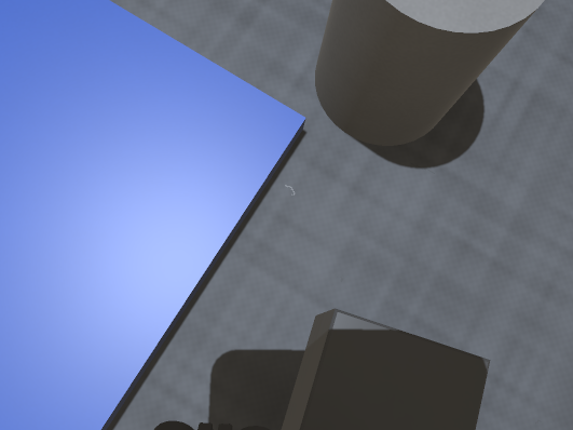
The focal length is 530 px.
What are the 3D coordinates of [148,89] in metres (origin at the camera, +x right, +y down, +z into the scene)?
(-0.035, -0.032, 0.135)

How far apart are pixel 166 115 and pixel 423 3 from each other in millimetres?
69

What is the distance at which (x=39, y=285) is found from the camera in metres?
0.122

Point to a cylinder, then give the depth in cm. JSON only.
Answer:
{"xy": [420, 34], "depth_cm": 9.4}

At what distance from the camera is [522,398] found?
0.433ft

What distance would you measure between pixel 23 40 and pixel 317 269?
0.315ft

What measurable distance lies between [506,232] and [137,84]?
10.4 centimetres

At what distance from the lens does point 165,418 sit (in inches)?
4.92

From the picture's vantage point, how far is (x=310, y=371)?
109 mm

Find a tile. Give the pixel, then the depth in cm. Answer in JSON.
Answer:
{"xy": [73, 201], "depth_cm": 12.7}

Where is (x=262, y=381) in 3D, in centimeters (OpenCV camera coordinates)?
(-0.6, 4.0, 12.8)

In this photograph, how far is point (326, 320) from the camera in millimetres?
110

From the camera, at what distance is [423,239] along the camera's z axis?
0.140 meters

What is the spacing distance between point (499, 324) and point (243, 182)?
7.4 centimetres

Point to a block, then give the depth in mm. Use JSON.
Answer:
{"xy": [380, 400], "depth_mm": 99}

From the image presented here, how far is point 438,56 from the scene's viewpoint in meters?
0.099

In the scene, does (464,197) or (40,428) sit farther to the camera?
(464,197)

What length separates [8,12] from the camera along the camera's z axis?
0.451ft
